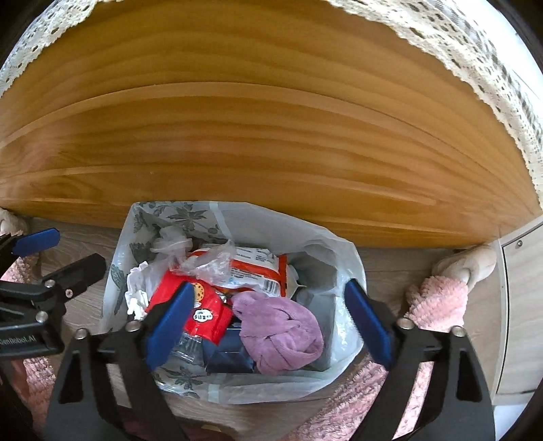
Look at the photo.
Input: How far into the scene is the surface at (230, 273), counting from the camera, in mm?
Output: 238
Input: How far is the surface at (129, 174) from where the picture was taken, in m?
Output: 0.174
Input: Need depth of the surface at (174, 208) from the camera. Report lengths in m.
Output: 0.219
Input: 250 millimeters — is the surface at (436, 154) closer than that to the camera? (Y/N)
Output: Y
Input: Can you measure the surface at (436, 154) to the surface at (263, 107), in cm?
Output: 14.6
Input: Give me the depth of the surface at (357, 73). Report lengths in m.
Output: 0.082
